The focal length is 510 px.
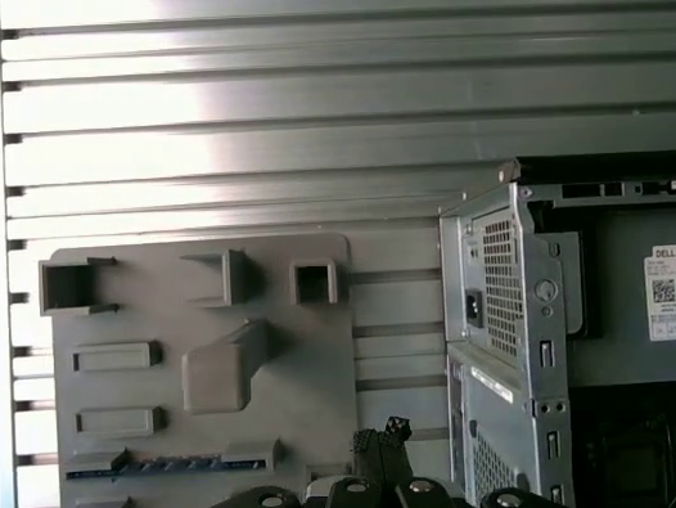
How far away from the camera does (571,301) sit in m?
0.212

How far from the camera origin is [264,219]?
0.380 meters

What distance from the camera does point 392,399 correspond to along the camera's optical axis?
378 mm

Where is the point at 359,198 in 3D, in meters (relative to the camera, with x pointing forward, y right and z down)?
(0.382, 0.016, -0.041)

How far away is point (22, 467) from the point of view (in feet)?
1.227

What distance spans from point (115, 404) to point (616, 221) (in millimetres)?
342

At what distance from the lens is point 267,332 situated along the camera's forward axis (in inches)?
14.63

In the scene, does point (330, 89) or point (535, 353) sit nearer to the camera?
point (535, 353)

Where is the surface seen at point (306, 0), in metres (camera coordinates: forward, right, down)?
(0.385, -0.024, -0.193)

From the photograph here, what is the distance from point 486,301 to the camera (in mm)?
317

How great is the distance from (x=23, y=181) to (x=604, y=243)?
390 millimetres

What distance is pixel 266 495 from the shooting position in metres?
0.113

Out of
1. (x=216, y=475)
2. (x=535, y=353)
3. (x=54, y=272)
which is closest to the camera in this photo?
(x=535, y=353)

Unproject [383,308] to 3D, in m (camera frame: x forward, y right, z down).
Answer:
(0.380, 0.034, 0.040)

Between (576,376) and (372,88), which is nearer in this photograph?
(576,376)

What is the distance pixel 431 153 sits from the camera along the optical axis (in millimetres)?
383

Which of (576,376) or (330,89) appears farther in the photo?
(330,89)

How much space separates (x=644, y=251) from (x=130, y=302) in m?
0.325

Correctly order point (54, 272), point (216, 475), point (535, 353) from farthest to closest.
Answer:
point (216, 475) → point (54, 272) → point (535, 353)

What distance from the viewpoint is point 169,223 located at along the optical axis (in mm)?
380

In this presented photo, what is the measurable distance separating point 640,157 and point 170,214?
304 mm

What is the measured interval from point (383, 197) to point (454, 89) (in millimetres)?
99

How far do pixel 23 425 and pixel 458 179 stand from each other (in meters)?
0.370
